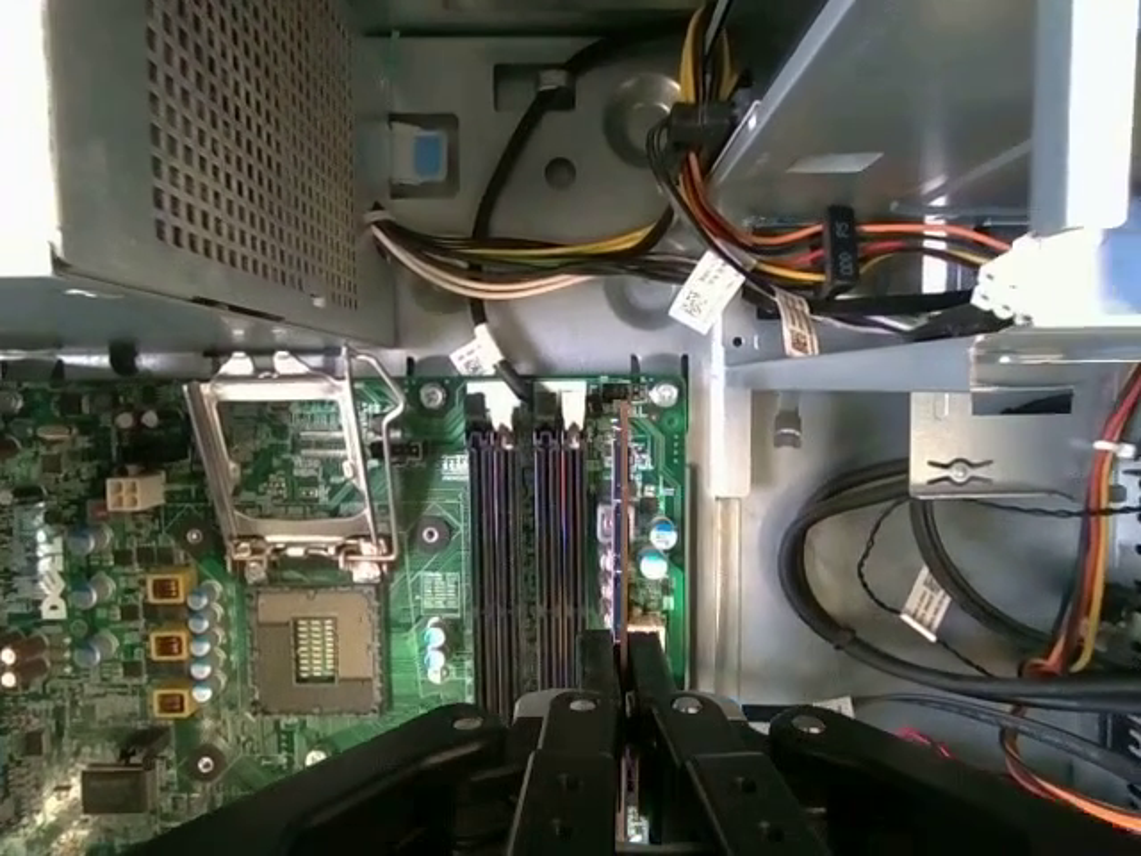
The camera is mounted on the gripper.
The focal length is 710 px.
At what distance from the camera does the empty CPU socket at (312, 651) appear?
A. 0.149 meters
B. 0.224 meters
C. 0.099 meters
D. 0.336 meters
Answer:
B
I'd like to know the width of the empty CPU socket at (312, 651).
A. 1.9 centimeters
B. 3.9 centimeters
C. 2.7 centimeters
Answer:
B
